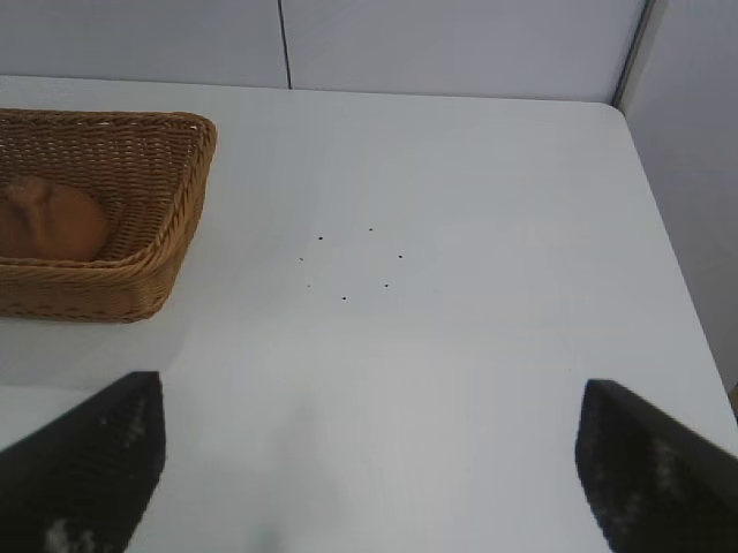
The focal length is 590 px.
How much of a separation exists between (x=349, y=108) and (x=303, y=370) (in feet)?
1.171

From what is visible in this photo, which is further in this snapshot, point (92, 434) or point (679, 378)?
point (679, 378)

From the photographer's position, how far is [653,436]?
9.5cm

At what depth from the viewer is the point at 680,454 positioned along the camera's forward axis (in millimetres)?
89

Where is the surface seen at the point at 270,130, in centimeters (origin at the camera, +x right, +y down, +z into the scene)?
(-11.4, -14.6, 64.2)

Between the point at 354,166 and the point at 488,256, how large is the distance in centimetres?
17.5

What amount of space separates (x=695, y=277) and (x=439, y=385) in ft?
1.820

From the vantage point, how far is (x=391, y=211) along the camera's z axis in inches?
21.61

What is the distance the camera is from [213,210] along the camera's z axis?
551 millimetres

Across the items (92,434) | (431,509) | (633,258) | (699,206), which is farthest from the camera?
(699,206)

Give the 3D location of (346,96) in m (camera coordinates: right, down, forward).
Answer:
(-0.034, -0.198, 0.694)

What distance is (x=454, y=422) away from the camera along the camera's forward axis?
1.297 feet

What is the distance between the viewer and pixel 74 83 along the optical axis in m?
0.717

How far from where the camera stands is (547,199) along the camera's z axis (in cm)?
56.2

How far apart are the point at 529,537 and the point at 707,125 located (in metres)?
0.512

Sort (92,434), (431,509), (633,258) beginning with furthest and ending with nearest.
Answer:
(633,258) > (431,509) > (92,434)

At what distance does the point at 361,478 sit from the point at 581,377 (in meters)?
0.173

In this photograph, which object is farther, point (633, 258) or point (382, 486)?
point (633, 258)

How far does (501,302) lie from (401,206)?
0.141 meters

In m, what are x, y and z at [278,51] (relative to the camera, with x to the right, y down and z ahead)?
(-0.112, -0.248, 0.686)

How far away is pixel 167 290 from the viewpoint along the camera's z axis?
0.462 meters

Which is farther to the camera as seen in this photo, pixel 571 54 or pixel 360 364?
pixel 571 54

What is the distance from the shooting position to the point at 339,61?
0.689m
